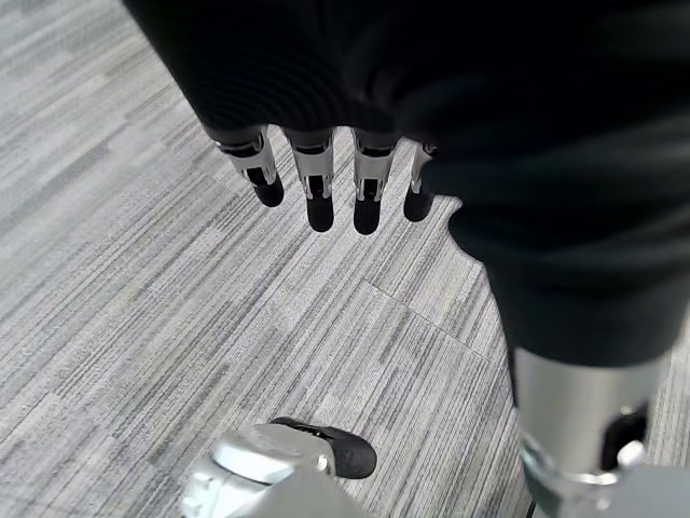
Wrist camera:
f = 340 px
depth of the point at <377, 117> (meters):
0.08
depth of the point at <150, 125> (meters):
0.66
depth of the point at <651, 137> (meters):
0.04
depth of the point at <59, 445> (meters):
0.49
depth of the point at <161, 242> (meters):
0.60
depth of the point at <447, 174> (meters):
0.06
